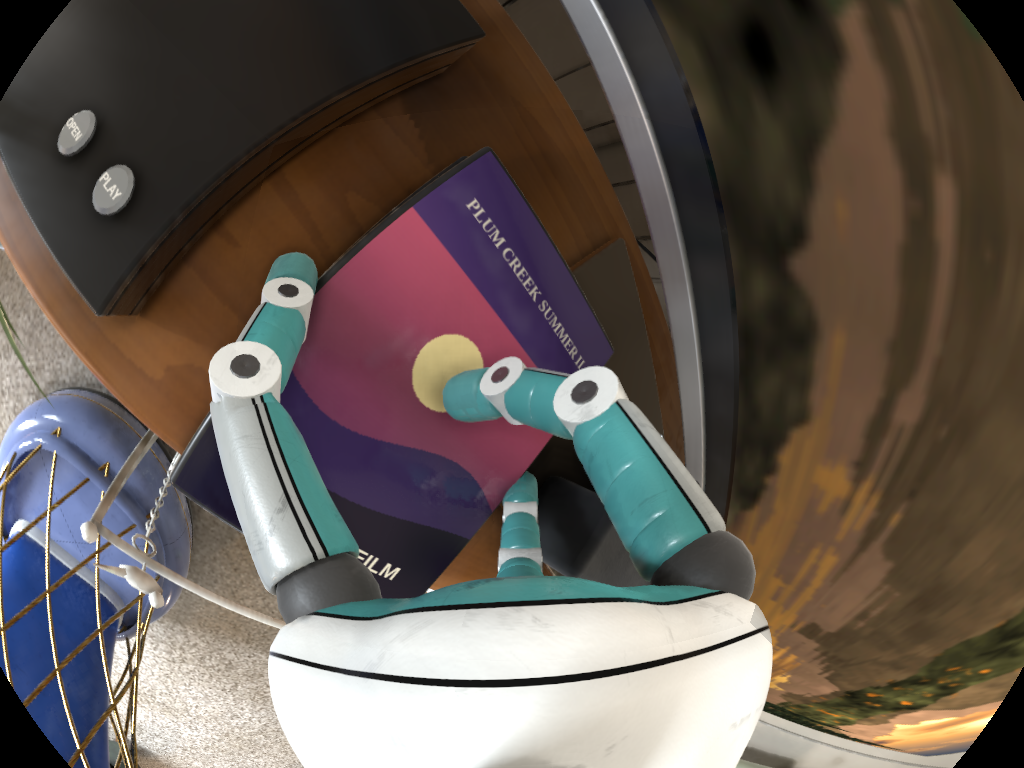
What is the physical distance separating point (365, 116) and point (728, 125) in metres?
0.16

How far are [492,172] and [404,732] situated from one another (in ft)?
0.54

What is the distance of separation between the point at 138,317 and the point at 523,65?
27.1cm

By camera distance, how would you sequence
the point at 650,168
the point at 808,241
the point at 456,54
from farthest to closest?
the point at 456,54 > the point at 650,168 > the point at 808,241

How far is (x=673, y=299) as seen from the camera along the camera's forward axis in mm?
124

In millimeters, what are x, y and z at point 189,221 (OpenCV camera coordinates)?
(-108, -55, 74)

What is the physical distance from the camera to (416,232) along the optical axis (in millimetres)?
121

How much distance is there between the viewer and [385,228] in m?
0.11

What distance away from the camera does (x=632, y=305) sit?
27.9 centimetres

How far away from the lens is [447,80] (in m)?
0.15

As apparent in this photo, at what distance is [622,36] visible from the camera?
0.07m

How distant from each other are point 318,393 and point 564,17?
2.050 ft

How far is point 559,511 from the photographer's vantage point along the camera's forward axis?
0.699 ft

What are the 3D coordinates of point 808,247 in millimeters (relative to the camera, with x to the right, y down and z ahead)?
(90, -41, 74)

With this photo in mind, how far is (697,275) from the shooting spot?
0.366 feet

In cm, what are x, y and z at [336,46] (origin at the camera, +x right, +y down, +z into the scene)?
(-6.5, -12.6, 7.6)

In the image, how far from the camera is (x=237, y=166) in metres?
0.07

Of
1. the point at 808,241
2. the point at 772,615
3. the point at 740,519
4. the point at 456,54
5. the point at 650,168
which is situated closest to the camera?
the point at 808,241

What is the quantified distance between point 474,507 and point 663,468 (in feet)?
0.40

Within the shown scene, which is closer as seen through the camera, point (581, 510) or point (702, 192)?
point (702, 192)

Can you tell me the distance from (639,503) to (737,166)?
99 mm

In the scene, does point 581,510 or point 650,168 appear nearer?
point 650,168

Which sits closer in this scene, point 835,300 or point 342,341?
point 835,300
